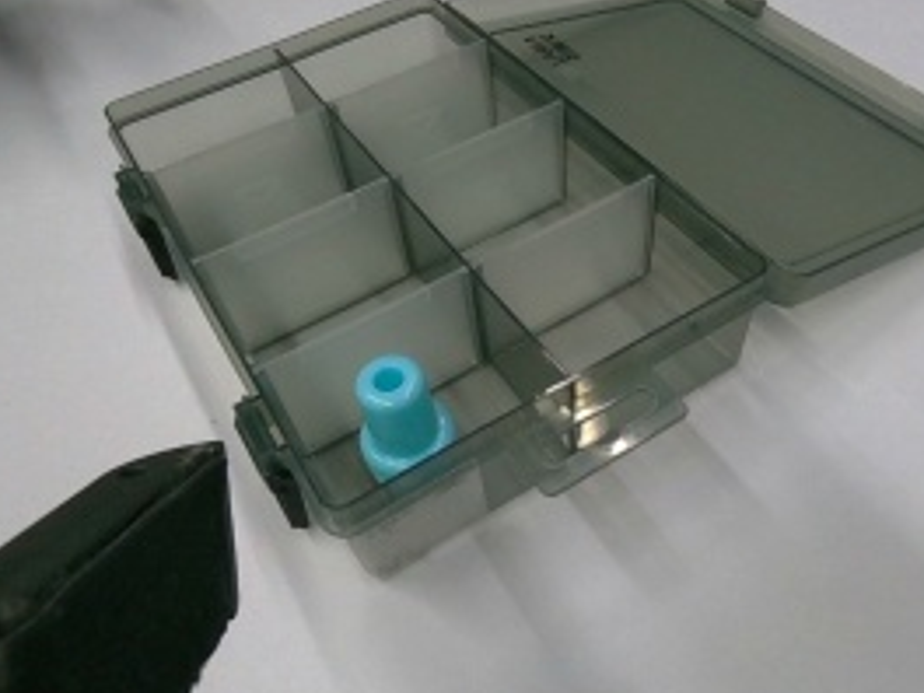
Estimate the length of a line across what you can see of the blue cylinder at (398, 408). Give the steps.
Real size ≈ 2.0 cm
Opposite edges: (363, 430), (429, 391)
Size in the image = sqrt((429 - 363)^2 + (430 - 391)^2) = 77 px
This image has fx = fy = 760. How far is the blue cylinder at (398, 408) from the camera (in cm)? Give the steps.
Depth = focal length * real size / size in the image = 760 * 2.0 / 77 = 19.7 cm
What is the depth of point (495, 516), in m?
0.21
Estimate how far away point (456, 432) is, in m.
0.22
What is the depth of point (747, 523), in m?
0.20
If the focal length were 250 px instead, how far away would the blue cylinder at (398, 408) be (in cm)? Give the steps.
Depth = focal length * real size / size in the image = 250 * 2.0 / 77 = 6.5 cm
